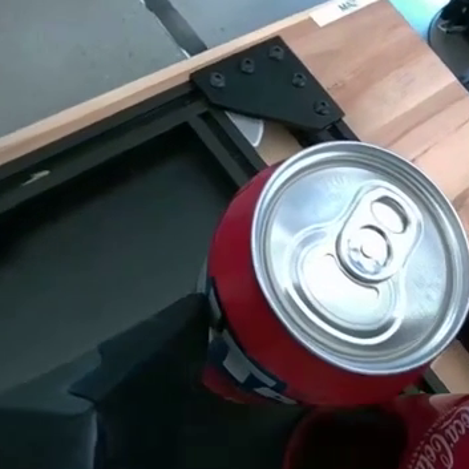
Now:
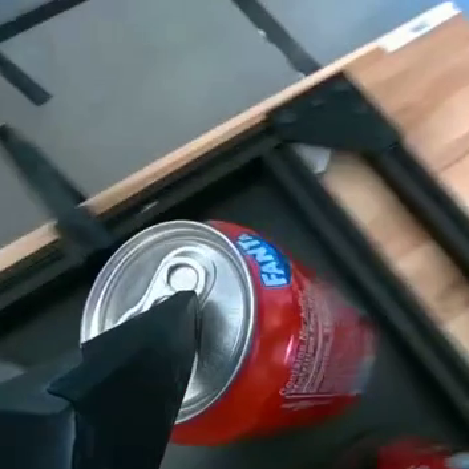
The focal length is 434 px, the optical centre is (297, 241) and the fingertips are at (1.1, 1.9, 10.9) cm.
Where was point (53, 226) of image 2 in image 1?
out of view
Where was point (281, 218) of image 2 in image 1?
[208, 197]
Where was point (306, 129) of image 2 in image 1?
[239, 96]
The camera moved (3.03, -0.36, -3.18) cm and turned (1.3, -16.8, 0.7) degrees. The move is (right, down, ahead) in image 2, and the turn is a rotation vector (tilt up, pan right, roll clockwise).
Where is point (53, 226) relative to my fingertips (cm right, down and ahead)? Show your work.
Match in image 1: out of view, so can't triangulate
Estimated depth: about 22.6 cm
Right of the camera: about -12.9 cm
Down from the camera: about -0.8 cm
From the fingertips = (right, down, depth) - fingertips = (-12.9, -0.8, 22.6) - (1.1, 1.9, 10.9) = (-14.0, -2.7, 11.7) cm
Between the fingers? no
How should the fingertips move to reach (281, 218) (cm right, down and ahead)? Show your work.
Match in image 1: (208, 197)
Lens distortion: small
Corrected for the turn = (208, 197) rotated by (-1.3, 16.8, -0.7) degrees = (336, 208)
Shift in x = 336 - 281 = 55 px
Pixels from centre = 336 - 297 = 39 px
Depth = (focal length * move right - pixels from centre * move ahead) / shift = (434 * 3.03 - 39 * (-3.18)) / 55 = (1315.02 - (-124.02)) / 55 = 1439.04 / 55 = 26.2 cm
Right of the camera = (x - centre x) * depth / focal length = (281 - 297) * 26.2 / 434 = -1.0 cm
Down from the camera = (y - centre y) * depth / focal length = (218 - 241) * 26.2 / 434 = -1.4 cm
From the fingertips = (right, down, depth) - fingertips = (-1.0, -1.4, 26.2) - (1.1, 1.9, 10.9) = (-2.1, -3.3, 15.3) cm
Between the fingers? no
